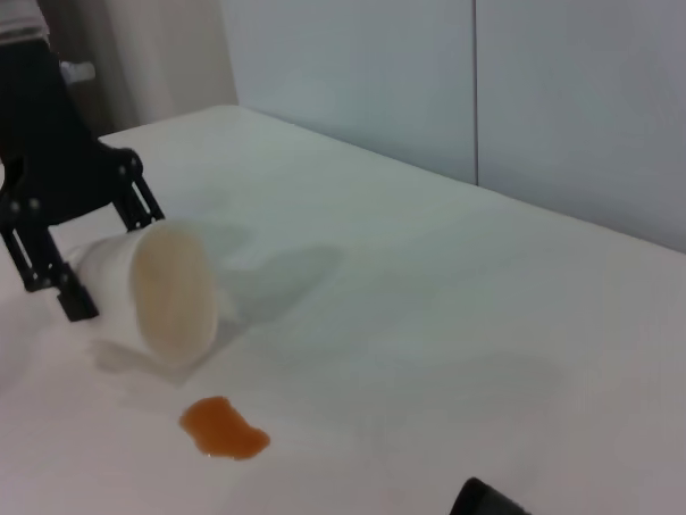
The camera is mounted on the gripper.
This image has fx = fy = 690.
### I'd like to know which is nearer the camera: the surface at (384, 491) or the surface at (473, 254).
the surface at (384, 491)

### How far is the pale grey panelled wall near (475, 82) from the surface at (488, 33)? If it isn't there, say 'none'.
4.2 cm

